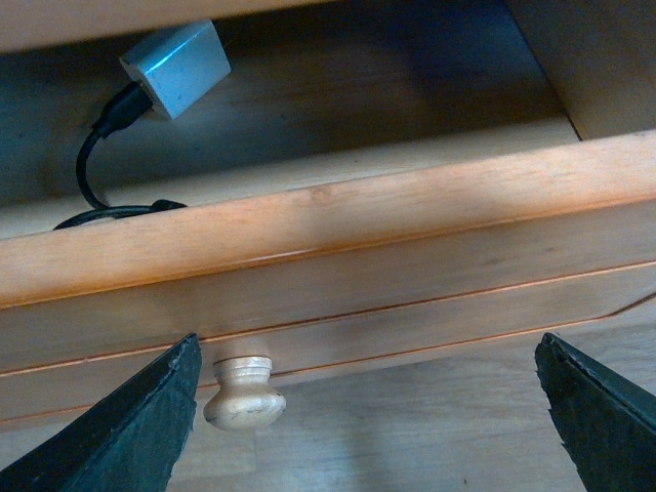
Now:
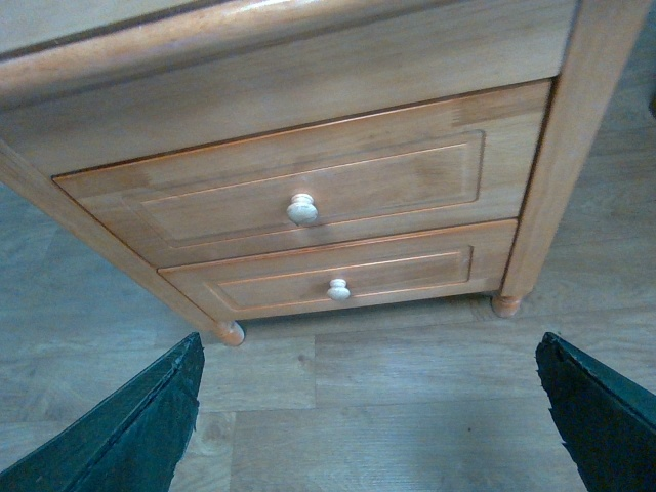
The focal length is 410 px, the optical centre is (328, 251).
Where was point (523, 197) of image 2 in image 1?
hidden
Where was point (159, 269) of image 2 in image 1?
out of view
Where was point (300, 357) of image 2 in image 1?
hidden
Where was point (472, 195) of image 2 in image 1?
hidden
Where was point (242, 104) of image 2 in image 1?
out of view
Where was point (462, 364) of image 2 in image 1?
[448, 392]
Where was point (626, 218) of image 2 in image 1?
hidden
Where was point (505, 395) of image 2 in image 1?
[505, 429]
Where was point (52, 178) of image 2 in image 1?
out of view
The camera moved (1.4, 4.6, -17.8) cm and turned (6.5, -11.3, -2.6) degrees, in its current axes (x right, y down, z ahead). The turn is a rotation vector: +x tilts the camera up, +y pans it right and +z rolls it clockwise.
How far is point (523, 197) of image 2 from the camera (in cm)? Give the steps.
In image 1: hidden, so can't triangulate
Depth ≈ 34.3 cm
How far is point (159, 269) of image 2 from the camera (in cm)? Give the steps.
In image 1: out of view, so can't triangulate
Depth ≈ 42.7 cm
